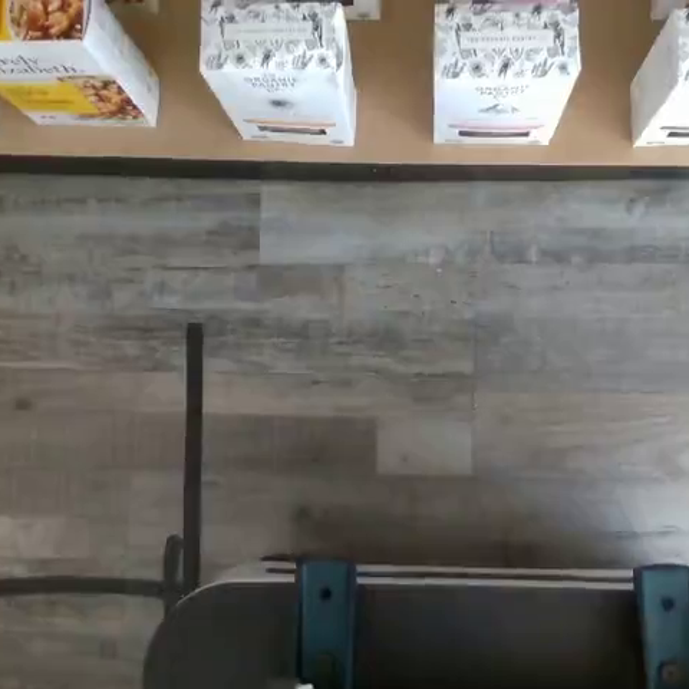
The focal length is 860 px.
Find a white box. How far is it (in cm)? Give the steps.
Location: (507, 58)
Edges: (434, 73), (579, 73)
Span in the image = 579 - 434 = 145 px
Physical span ≈ 12.1 cm
Depth = focal length × physical span / span in the image = 860 × 12.1 / 145 = 71.8 cm
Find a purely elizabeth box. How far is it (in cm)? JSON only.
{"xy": [58, 58], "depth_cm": 76.4}
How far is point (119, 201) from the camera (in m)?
1.006
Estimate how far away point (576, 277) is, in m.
0.961
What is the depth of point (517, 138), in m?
0.878
